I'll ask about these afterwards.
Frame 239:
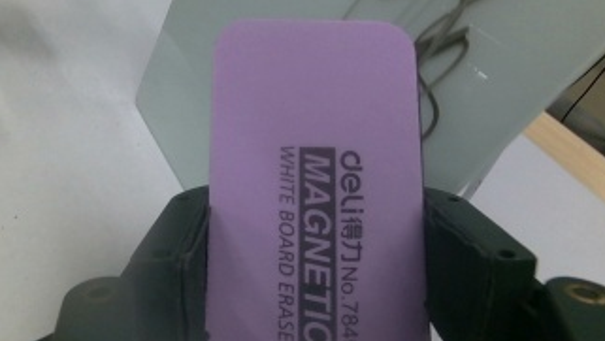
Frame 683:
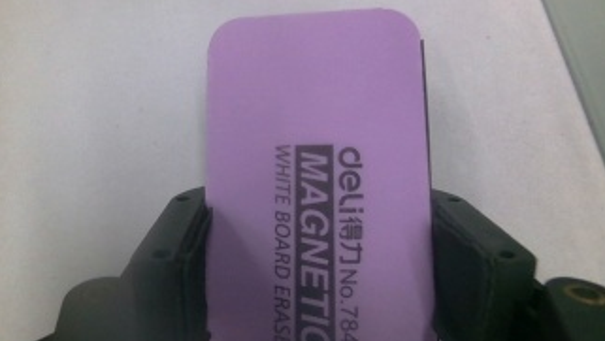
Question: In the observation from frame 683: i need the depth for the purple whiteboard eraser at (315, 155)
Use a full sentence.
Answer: The distance between the camera and the purple whiteboard eraser at (315, 155) comes out to 80 millimetres.

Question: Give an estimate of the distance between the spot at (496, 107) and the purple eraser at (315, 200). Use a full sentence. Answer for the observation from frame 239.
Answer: The actual distance between the spot at (496, 107) and the purple eraser at (315, 200) is close to 86 millimetres.

